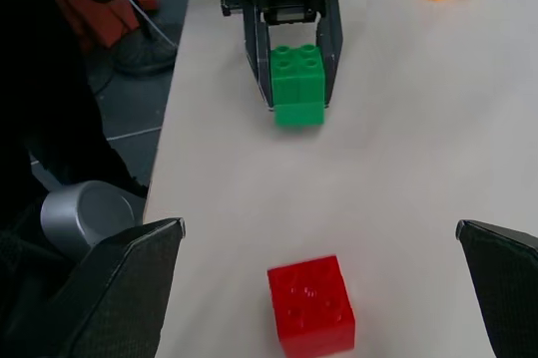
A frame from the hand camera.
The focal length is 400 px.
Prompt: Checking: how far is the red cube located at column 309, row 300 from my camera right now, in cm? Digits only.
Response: 15.0

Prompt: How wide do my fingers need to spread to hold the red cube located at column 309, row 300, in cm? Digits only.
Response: 2.8

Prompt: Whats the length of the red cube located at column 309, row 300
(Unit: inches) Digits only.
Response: 1.5

